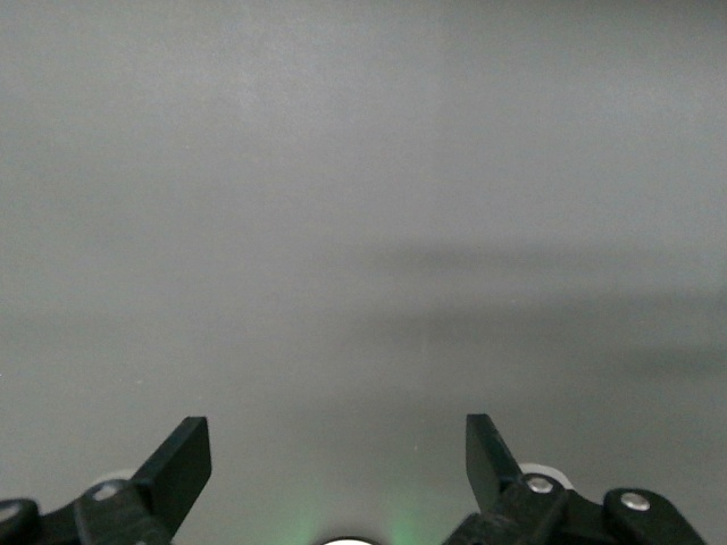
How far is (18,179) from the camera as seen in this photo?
51.2cm

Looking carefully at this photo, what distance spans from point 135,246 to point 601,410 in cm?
64.8

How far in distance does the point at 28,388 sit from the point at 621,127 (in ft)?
2.68

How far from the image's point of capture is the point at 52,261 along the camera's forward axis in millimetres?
539

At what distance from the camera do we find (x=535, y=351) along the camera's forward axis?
22.69 inches

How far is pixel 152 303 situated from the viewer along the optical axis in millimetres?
556

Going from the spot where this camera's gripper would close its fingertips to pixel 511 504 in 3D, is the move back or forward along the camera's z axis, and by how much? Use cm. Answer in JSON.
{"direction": "back", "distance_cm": 6.4}

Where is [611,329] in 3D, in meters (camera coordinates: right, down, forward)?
(0.318, 0.068, 0.568)

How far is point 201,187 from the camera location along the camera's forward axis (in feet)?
1.69

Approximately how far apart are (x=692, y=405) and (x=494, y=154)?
0.45 m

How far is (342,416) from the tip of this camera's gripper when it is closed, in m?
0.46

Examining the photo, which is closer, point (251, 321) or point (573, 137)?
point (573, 137)

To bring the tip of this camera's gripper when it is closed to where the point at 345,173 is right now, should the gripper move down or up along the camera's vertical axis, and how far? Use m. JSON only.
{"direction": "up", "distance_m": 0.183}

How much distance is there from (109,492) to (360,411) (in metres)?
0.52

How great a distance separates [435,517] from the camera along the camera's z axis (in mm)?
652

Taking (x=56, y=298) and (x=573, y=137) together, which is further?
(x=56, y=298)

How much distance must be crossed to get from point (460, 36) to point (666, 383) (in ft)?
1.70

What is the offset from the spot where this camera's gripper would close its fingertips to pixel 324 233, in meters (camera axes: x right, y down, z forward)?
(-0.041, -0.115, 0.367)

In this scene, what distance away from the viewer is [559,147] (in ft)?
1.65

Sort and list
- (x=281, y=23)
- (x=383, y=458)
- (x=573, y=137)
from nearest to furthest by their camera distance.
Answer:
(x=281, y=23) → (x=573, y=137) → (x=383, y=458)

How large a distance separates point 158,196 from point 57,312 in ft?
0.69

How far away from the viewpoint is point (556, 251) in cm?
53.9

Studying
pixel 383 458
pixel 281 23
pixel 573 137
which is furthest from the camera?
pixel 383 458

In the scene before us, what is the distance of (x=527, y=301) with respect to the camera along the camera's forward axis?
55.7 cm

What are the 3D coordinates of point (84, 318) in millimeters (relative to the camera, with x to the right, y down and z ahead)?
(-363, 53, 561)

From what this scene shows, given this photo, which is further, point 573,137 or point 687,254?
point 687,254

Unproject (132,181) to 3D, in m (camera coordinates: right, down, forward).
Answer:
(-0.275, -0.113, 0.513)
